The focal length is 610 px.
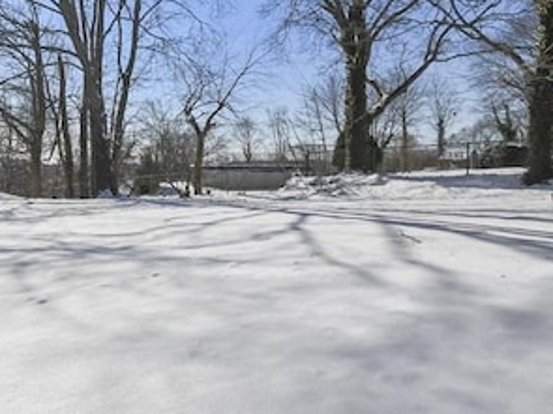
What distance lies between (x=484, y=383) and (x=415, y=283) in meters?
1.33

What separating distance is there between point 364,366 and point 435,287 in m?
1.20

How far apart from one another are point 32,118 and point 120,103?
802cm

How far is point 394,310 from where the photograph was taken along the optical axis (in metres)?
3.18

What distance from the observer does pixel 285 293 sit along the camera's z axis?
3602 mm

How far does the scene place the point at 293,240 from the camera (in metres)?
5.43

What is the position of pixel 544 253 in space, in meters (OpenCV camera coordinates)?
(1.80, 0.31, 4.42)

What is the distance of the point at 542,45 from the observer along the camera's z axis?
1461cm

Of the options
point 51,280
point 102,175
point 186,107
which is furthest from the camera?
point 186,107

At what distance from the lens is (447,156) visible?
34.8 meters

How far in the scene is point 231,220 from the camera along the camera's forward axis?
24.4ft

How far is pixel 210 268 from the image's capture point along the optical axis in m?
4.37

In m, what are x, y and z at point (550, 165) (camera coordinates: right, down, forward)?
(6.12, -0.97, 14.56)

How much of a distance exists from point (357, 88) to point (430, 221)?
34.4 feet

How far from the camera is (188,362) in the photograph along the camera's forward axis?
2618mm

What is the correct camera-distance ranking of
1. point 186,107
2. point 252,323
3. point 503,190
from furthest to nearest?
point 186,107 → point 503,190 → point 252,323

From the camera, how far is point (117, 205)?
11455mm

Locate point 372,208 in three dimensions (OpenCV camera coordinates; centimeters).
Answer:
(141, 2, 940)

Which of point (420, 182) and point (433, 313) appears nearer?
point (433, 313)

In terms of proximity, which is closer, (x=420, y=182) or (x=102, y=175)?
(x=420, y=182)

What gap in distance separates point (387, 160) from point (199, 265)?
3320cm

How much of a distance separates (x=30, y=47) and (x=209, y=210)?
834cm
